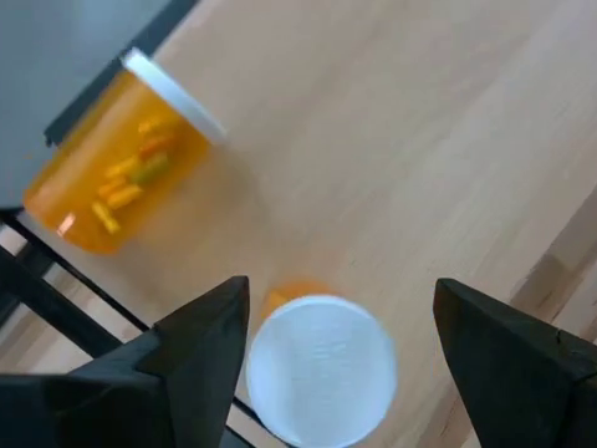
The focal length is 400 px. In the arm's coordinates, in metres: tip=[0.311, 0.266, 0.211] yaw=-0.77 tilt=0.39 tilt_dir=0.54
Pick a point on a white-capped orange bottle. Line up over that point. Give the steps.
White-capped orange bottle: pixel (320, 365)
Going straight down, the gripper lands at: (350, 297)
Offset right in the image ≈ -0.010 m
Offset up in the image ≈ -0.015 m
Image right, in the arm's axes = (cos(yaw), sin(yaw)) = (cos(-0.77), sin(-0.77)) = (0.718, -0.696)
Image up, in the arm's axes = (-sin(yaw), cos(yaw)) = (0.696, 0.718)
Move = offset right × image right + offset up × image up = -0.010 × (0.718, -0.696) + (-0.015) × (0.696, 0.718) = (-0.018, -0.004) m
Goal = tip + move = (0.311, 0.266) + (-0.018, -0.004) = (0.293, 0.262) m
Distance to move = √((-0.018)² + (-0.004)²) = 0.018 m
Lined up to begin with (within 0.02 m)? 0.018 < 0.02, so yes
